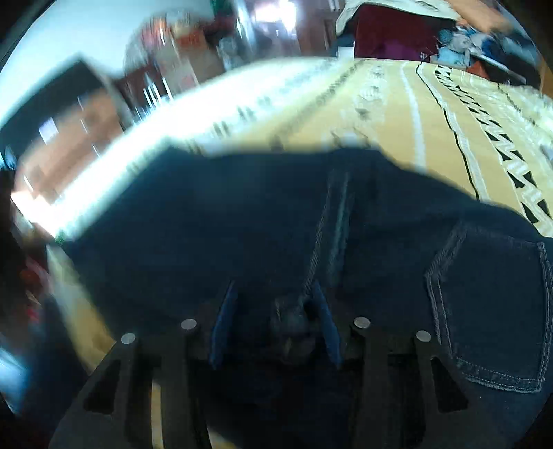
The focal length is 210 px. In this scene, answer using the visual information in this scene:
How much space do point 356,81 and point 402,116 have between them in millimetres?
279

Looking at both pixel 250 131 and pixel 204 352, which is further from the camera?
pixel 250 131

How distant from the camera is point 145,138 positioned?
462mm

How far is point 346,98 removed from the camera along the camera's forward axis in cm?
36.3

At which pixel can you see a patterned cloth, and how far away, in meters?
(390, 114), 0.296 meters

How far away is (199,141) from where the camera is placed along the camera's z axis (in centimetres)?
33.6

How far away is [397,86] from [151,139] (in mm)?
675

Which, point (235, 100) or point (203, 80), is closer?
point (235, 100)

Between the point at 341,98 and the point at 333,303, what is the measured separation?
42.6cm

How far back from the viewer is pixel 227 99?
1.661 feet

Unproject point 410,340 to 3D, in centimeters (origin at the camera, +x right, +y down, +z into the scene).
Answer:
(5.8, 4.8, 6.7)

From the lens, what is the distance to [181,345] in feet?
0.222

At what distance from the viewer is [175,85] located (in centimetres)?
116.7

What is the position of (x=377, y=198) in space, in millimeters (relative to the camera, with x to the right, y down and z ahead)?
(100, -28, 189)

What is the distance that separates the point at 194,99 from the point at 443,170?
78.1 centimetres

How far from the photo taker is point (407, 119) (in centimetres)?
28.1

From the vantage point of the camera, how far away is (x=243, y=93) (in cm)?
51.6

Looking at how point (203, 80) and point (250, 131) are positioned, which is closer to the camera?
point (250, 131)
